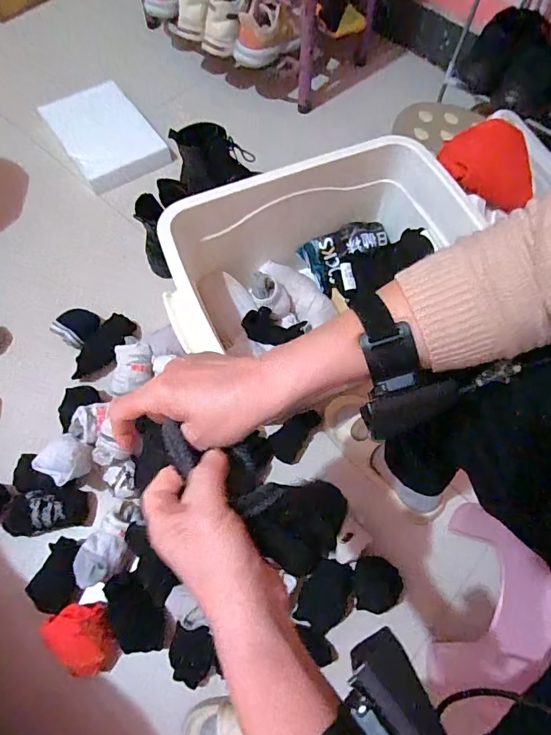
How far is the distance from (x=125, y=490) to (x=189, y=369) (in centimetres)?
47.2

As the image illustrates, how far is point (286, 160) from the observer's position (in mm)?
1827

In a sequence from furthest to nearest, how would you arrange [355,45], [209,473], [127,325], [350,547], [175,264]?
[355,45] > [127,325] > [350,547] > [175,264] > [209,473]

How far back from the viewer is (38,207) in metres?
1.041

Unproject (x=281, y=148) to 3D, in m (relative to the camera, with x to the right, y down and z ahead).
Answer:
(0.027, -0.868, 1.768)

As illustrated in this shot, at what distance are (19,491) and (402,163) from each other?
0.840 metres

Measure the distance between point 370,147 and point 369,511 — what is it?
60.2 cm

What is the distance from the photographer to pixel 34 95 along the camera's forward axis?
1506mm

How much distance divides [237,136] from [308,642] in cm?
165.1

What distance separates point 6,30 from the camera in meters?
1.423

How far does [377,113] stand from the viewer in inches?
66.60

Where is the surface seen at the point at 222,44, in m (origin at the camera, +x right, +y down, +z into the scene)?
(-0.125, -0.778, 1.084)

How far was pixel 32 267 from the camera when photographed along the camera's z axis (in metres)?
0.987

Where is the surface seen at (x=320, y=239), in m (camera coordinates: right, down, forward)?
(0.087, -0.244, 0.846)

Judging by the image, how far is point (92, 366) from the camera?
2.753 feet

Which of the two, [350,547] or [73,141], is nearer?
[350,547]

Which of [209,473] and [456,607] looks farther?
[456,607]

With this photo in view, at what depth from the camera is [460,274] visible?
29.6cm

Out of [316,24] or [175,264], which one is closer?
[175,264]

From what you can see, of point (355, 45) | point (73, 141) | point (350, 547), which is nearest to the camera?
point (350, 547)

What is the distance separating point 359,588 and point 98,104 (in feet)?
3.903

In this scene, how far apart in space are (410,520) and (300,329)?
0.375m

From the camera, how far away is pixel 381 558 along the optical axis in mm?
702
